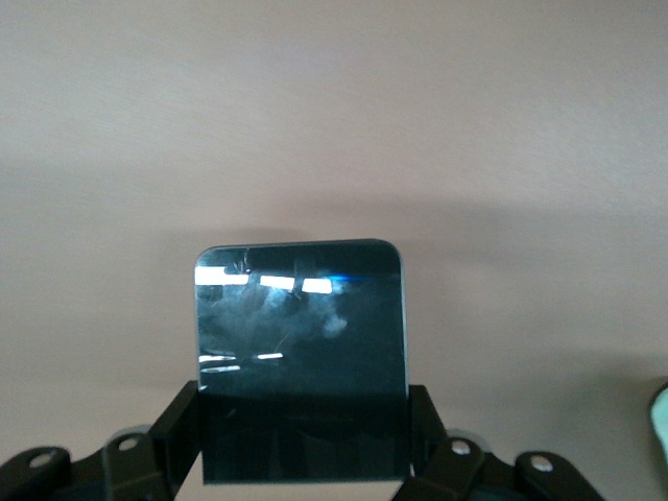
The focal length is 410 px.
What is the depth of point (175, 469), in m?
0.12
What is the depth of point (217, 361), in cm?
14.8
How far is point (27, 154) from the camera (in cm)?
20.1
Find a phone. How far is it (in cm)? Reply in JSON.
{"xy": [303, 336], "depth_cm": 14.8}
